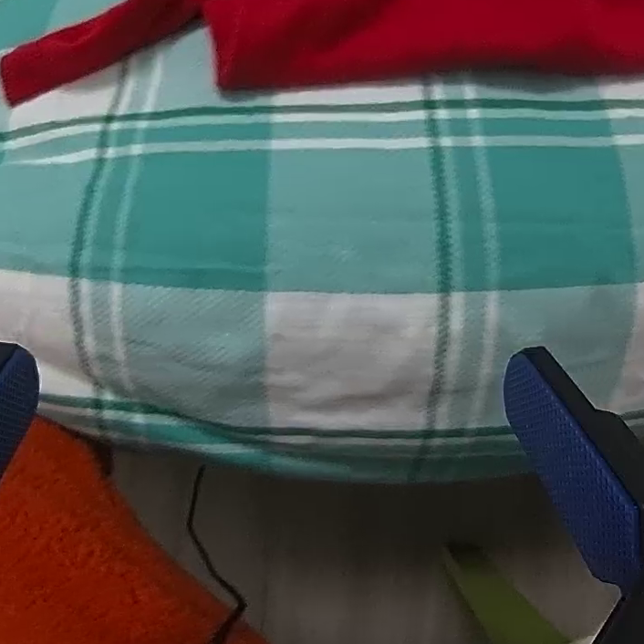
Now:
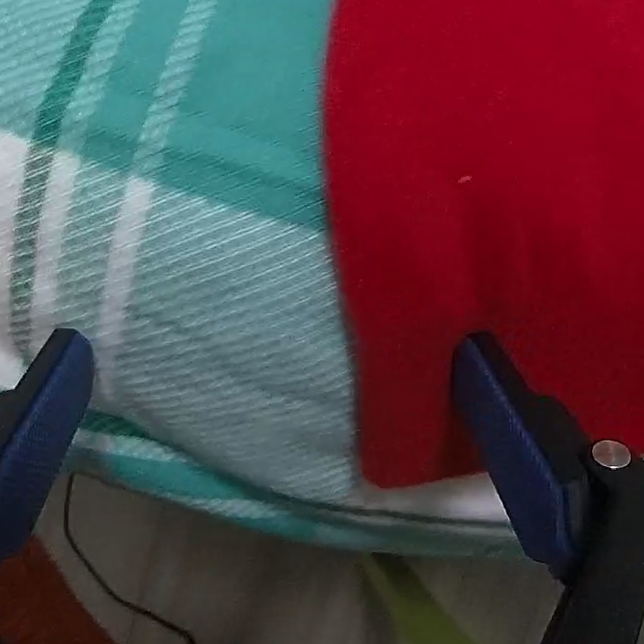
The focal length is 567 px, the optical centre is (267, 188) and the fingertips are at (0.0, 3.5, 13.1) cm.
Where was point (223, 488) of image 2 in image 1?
[206, 435]
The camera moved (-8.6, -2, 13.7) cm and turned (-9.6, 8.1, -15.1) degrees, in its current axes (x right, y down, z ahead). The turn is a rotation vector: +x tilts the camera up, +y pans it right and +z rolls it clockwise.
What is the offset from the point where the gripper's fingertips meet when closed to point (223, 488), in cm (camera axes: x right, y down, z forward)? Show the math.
Same point in image 1: (206, 435)
Lens distortion: noticeable, but triangulation still works here
Without the rotation = (206, 435) rotated by (9.6, -8.1, 15.1) degrees = (80, 302)
Shift in y = 302 - 488 = -186 px
Pixels from centre = 302 - 188 = 114 px
Depth = (focal length * move down - pixels from centre * move ahead) / shift = (567 * (-2) - 114 * 13.7) / (-186) = (-1134 - 1561.8) / (-186) = -2695.8 / (-186) = 14.5 cm
Right of the camera ≈ -1.2 cm
Down from the camera ≈ 8.6 cm
Offset = (right, down, depth) - fingertips = (-1.2, 8.6, 14.5) - (0.0, 3.5, 13.1) = (-1.2, 5.1, 1.4) cm
Would the fingertips close on that exact spot? no
